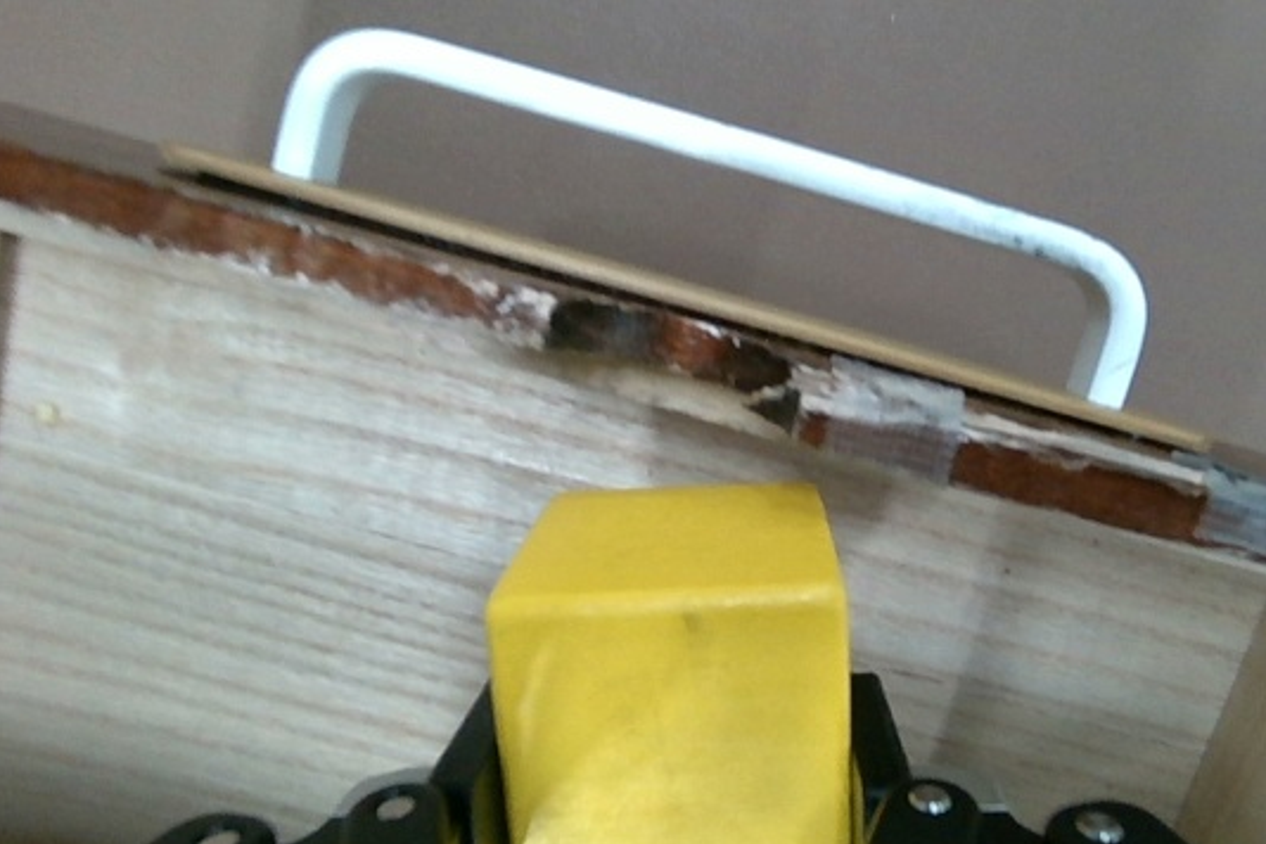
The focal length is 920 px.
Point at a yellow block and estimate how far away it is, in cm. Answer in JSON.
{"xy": [669, 636], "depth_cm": 12.1}
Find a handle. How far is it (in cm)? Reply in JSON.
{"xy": [356, 58], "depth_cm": 16.3}
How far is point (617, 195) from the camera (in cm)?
31.5
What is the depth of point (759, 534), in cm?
14.0
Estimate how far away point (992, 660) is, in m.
0.218
